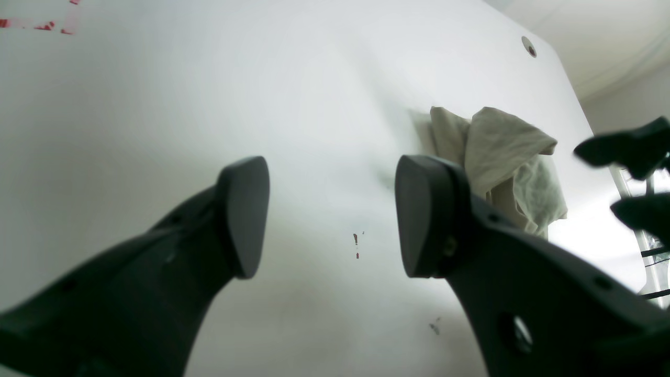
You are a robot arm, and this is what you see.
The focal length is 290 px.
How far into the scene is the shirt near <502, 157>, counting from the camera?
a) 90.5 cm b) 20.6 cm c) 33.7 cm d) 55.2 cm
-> c)
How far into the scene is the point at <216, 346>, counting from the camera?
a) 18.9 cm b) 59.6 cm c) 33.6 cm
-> a)
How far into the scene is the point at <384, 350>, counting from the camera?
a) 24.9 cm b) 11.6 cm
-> a)
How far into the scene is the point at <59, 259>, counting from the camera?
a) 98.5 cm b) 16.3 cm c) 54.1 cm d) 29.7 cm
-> b)
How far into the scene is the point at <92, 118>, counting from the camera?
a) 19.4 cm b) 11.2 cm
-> a)
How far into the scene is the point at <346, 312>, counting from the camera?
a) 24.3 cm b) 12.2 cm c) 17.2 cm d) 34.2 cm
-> a)
